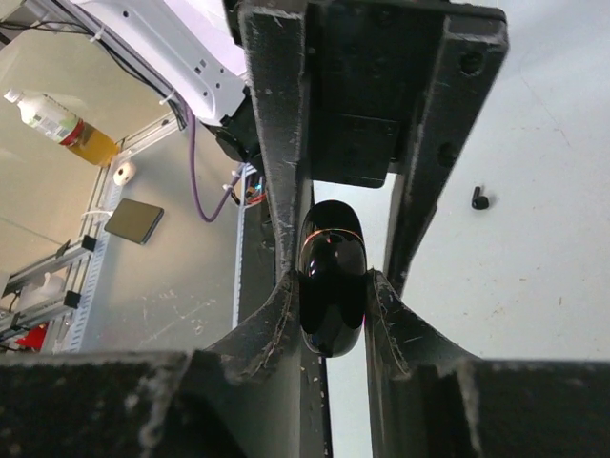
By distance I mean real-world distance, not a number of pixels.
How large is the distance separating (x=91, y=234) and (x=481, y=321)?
2.608ft

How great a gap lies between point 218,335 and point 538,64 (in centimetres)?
52.7

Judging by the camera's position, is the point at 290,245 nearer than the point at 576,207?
Yes

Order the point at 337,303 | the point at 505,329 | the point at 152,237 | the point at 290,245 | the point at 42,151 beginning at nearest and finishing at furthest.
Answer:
the point at 337,303 < the point at 290,245 < the point at 505,329 < the point at 152,237 < the point at 42,151

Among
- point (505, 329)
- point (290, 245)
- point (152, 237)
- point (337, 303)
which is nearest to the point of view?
point (337, 303)

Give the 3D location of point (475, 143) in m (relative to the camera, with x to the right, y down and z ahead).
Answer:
(0.202, -0.101, 0.471)

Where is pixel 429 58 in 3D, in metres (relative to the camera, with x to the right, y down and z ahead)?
(0.045, -0.061, 0.144)

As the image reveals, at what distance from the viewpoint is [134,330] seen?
2.140 ft

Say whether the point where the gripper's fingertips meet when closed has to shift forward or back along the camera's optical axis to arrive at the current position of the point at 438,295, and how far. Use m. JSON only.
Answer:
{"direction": "forward", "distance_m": 0.262}

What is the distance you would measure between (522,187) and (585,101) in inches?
4.72

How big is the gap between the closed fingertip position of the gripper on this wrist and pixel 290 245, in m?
0.03

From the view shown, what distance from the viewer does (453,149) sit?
0.15 metres

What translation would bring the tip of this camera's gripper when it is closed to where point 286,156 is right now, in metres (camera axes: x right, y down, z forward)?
(-0.019, -0.045, 0.007)

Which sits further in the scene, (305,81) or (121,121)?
(121,121)

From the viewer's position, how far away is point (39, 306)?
81.8 centimetres

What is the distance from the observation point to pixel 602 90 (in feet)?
1.35

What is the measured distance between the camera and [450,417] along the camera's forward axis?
0.03 meters

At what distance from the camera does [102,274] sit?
787 millimetres

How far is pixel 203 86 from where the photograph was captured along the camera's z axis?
1.588ft

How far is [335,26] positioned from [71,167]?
1.72 meters

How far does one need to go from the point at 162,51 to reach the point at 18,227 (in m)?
1.36

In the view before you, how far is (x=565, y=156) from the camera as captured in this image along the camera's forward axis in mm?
401

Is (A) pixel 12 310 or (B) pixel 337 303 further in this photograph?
(A) pixel 12 310

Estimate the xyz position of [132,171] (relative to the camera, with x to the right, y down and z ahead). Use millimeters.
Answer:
(-363, -122, 897)

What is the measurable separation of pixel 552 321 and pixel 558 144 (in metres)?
0.19

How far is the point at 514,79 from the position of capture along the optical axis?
0.48m

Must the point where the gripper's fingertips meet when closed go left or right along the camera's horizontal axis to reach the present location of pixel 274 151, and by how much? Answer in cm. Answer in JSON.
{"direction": "left", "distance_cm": 2.3}
